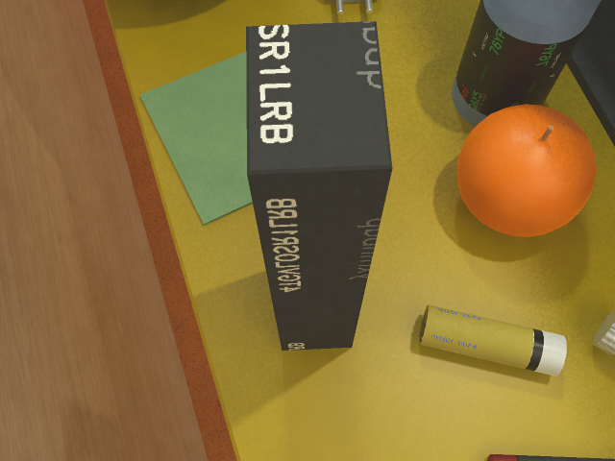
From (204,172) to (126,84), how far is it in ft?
3.430

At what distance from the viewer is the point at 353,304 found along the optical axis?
270 mm

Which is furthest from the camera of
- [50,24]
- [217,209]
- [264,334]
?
[50,24]

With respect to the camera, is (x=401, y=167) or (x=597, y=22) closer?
(x=401, y=167)

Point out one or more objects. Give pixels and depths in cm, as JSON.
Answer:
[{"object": "box", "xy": [316, 172], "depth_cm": 16.4}]

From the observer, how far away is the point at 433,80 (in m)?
0.409

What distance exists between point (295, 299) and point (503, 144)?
137 mm

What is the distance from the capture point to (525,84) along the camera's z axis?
34.8cm

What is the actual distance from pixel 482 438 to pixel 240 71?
258 mm

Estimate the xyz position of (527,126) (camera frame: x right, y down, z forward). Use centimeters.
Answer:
(10.9, -5.2, 32.0)

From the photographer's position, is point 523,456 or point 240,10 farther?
point 240,10

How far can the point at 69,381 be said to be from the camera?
0.459m

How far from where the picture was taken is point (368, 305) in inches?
13.78

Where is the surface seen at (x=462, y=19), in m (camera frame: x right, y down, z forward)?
(0.103, -0.140, 0.429)

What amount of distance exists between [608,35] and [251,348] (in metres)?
0.300

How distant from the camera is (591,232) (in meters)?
0.366

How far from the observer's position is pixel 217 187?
377mm

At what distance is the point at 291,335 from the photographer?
31.2 cm
